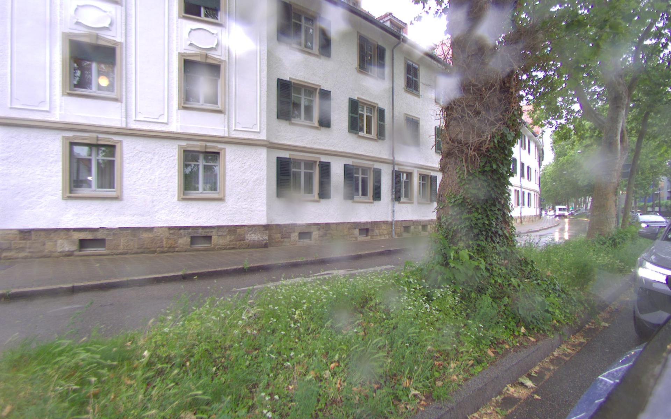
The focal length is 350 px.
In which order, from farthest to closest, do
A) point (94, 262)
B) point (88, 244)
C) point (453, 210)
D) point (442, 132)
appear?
point (88, 244) > point (94, 262) > point (442, 132) > point (453, 210)

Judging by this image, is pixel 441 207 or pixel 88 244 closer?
pixel 441 207

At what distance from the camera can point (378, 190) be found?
16906 mm

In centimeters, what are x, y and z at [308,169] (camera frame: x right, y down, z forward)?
(-92, -145, 1443)

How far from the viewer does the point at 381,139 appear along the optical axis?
17129 mm

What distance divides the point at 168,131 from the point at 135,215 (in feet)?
9.26

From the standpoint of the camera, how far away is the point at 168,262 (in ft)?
30.8

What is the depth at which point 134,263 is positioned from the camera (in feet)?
30.6

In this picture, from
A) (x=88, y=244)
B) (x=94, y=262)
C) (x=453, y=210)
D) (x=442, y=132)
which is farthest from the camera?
(x=88, y=244)

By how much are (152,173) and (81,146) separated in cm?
224

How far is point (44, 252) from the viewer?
32.9 ft

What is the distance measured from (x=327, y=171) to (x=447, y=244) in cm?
1025

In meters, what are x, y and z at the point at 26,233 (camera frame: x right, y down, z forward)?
(-8.67, 0.76, 9.87)

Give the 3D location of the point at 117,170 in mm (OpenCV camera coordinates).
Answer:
(-6672, -1069, 10868)

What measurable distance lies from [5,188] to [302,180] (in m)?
9.19

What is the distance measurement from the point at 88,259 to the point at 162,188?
9.51ft

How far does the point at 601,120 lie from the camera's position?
11252 mm

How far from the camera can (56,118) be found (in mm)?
10258

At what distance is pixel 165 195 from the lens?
37.6 ft

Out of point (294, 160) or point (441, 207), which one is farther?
point (294, 160)

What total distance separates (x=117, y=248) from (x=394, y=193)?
39.8 feet

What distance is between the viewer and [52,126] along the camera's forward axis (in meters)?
10.2

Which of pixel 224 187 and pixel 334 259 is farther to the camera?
pixel 224 187
